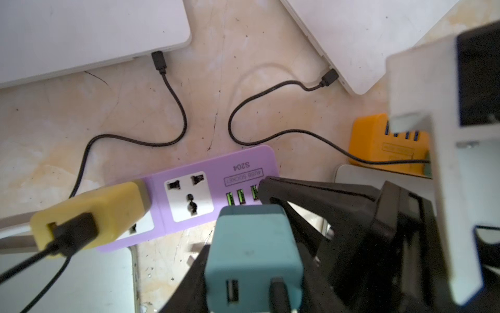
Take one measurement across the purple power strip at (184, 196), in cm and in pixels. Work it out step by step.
Physical size ≈ 4.8 cm
Opposite edges: (176, 168), (193, 226)
Apparent size = √((193 - 176)² + (226 - 168)²) = 60 px
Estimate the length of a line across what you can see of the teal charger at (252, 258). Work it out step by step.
Physical size ≈ 4.3 cm
Opposite edges: (207, 260), (300, 257)
Apparent size = √((300 - 207)² + (260 - 257)²) = 93 px
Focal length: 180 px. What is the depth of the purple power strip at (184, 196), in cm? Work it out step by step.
Depth = focal length × physical size / apparent size = 180 × 4.8 / 60 = 14.4 cm
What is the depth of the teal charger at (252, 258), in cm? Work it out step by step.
Depth = focal length × physical size / apparent size = 180 × 4.3 / 93 = 8.3 cm
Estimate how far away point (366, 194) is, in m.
0.108
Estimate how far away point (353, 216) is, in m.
0.089
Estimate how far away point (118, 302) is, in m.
0.161
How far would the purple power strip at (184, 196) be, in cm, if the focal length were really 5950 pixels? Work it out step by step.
Depth = focal length × physical size / apparent size = 5950 × 4.8 / 60 = 476.0 cm
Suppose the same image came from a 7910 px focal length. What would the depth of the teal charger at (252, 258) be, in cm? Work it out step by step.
Depth = focal length × physical size / apparent size = 7910 × 4.3 / 93 = 365.7 cm
